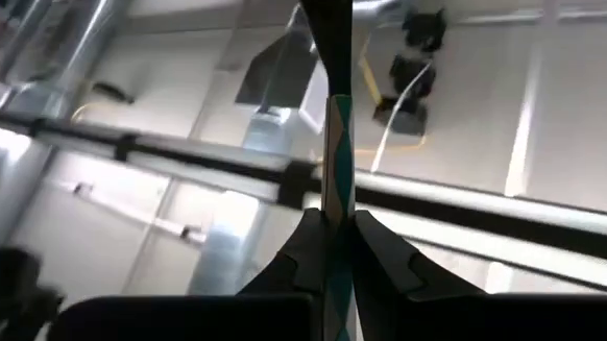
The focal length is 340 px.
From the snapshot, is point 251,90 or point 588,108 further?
point 251,90

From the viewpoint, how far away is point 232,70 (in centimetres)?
310.0

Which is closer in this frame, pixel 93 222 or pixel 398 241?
pixel 398 241

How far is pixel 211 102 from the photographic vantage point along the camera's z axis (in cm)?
309.0

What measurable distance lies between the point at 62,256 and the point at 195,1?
10.256 feet

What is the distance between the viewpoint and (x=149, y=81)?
353.4 cm

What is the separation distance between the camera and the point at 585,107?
1798mm

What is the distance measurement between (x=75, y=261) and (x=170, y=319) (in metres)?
4.400

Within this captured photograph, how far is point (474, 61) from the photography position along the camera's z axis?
2.145 meters

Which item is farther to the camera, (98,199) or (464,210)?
(98,199)

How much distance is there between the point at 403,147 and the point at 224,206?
149.0cm

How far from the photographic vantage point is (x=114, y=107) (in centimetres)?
365.7

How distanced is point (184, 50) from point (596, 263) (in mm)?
3564

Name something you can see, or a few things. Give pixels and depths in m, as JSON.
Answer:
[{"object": "striped handle", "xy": [335, 225], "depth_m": 0.094}]

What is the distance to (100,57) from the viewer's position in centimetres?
399.5

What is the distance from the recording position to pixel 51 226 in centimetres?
388.6

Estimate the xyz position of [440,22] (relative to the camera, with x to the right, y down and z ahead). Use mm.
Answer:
(923, -997, 2251)

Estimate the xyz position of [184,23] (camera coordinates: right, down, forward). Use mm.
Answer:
(-1268, -1562, 3558)
